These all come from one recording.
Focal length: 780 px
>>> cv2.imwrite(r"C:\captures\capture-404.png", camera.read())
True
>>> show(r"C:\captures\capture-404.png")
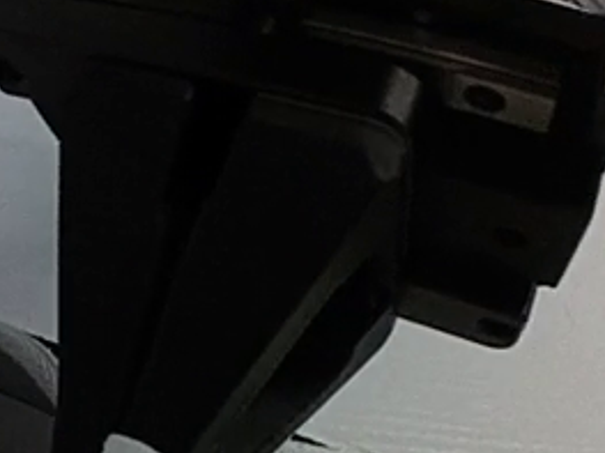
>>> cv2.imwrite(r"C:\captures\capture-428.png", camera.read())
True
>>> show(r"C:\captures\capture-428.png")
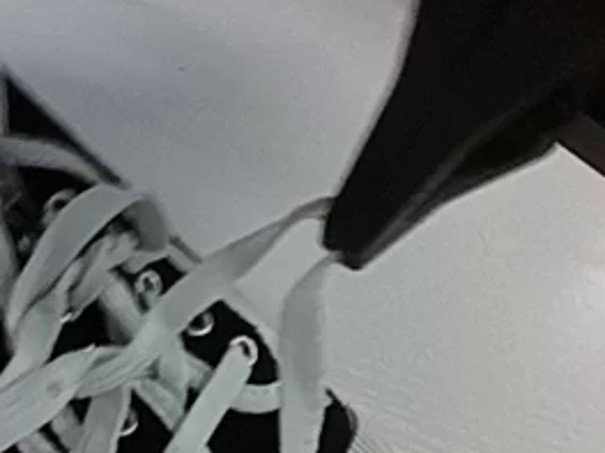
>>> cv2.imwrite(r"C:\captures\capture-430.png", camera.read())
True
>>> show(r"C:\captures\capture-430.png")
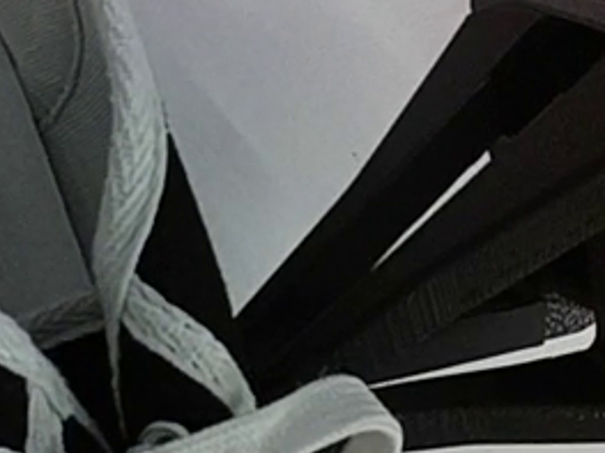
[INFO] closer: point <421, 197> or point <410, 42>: point <421, 197>
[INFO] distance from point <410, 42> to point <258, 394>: 237 mm
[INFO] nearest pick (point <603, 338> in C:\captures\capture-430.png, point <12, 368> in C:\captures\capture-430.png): point <12, 368> in C:\captures\capture-430.png
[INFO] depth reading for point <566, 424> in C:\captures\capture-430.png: 122 mm
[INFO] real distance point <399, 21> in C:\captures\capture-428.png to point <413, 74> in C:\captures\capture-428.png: 361 mm
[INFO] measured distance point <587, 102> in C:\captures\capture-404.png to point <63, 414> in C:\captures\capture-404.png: 82 mm
